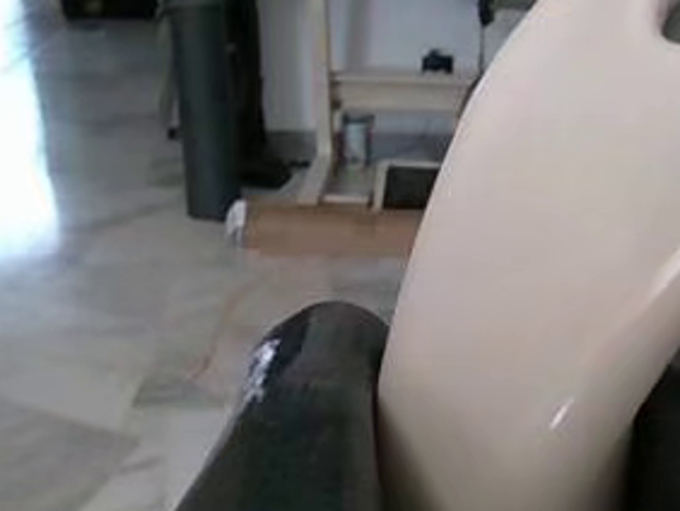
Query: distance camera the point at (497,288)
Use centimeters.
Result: Approximately 6.9 cm
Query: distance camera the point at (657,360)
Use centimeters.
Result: Approximately 6.3 cm
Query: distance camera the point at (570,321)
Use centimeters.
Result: Approximately 6.5 cm
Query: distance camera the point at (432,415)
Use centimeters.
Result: Approximately 7.2 cm
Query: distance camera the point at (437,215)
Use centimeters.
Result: Approximately 7.6 cm
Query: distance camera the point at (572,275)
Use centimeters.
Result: Approximately 6.6 cm
